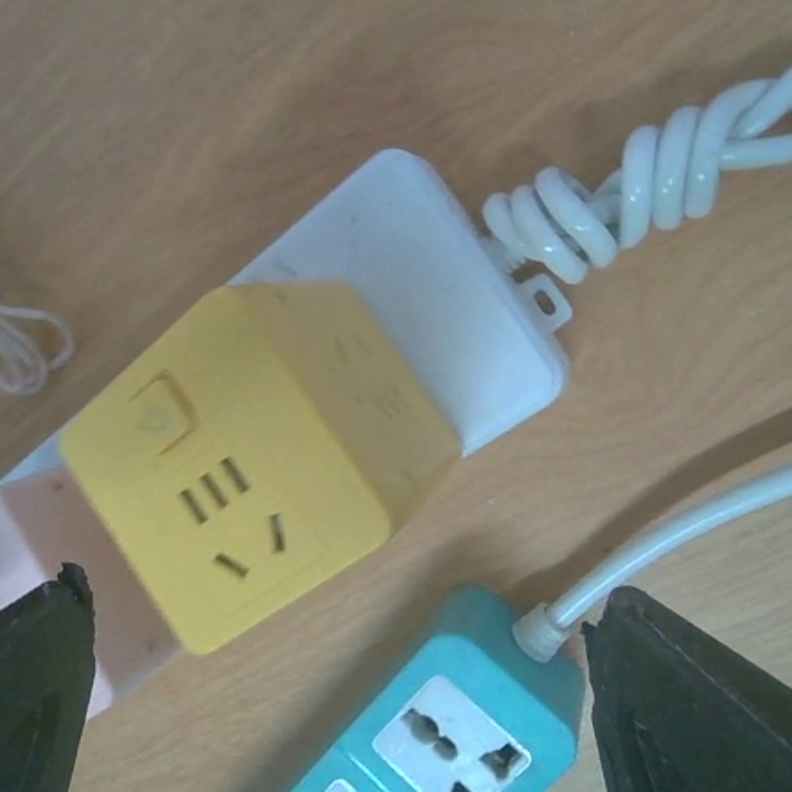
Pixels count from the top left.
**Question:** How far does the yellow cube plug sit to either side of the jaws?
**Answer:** 1.4 centimetres left or so.

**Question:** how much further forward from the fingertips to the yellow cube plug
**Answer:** The yellow cube plug: 4.5 centimetres.

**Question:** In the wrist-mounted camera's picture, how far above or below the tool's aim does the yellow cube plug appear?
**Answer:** Jog 0.1 centimetres up.

